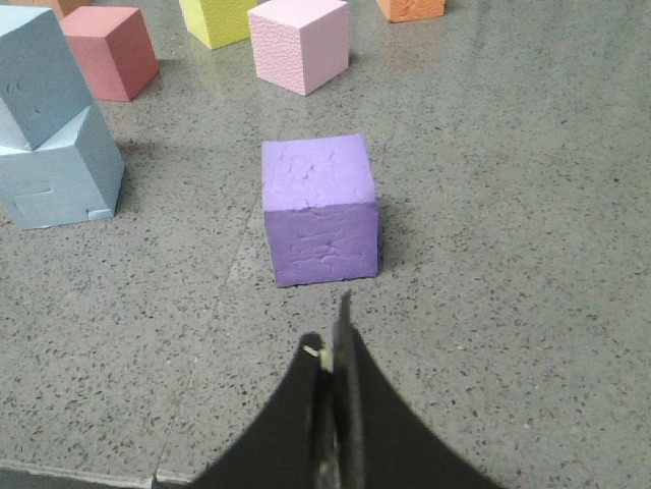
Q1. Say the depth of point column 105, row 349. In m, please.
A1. about 0.267m

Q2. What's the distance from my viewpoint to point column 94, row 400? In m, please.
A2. about 0.246m

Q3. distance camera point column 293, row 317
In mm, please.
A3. about 273mm

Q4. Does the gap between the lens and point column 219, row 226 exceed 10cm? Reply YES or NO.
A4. YES

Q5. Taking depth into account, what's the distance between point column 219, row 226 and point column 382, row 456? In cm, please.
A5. about 27.3cm

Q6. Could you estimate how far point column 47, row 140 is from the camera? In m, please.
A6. about 0.304m

